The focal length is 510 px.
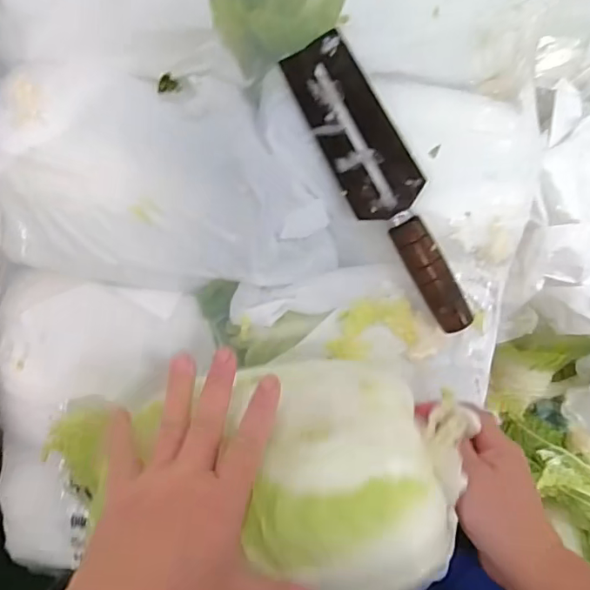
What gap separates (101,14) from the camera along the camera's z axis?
14.99 inches

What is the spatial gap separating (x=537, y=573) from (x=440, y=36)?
0.376 metres

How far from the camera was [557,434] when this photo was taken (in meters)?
0.651

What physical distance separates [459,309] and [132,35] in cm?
32.8

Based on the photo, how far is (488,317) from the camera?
0.451 metres

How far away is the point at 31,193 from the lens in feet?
1.320

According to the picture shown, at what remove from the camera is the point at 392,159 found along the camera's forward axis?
40.1 centimetres

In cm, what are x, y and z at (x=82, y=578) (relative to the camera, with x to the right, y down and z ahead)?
(-10.4, 13.8, 25.0)

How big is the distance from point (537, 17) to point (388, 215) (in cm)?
19.8

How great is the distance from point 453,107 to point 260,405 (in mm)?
278

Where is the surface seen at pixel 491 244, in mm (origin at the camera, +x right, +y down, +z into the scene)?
(166, -43, 433)

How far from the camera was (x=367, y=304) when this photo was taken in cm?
43.1

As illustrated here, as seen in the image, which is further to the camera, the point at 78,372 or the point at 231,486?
the point at 78,372

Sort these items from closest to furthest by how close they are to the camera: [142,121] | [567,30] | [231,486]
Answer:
1. [231,486]
2. [142,121]
3. [567,30]

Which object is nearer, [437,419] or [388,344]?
[437,419]

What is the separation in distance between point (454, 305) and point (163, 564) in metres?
0.277

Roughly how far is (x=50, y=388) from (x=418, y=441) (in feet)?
1.060

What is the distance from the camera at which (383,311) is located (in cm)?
43.1

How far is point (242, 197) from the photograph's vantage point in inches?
16.34

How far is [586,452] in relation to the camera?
0.637 metres

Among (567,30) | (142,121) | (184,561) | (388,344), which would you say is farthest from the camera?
(567,30)

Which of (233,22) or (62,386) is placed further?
(62,386)

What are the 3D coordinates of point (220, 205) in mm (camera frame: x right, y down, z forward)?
(-61, -73, 417)
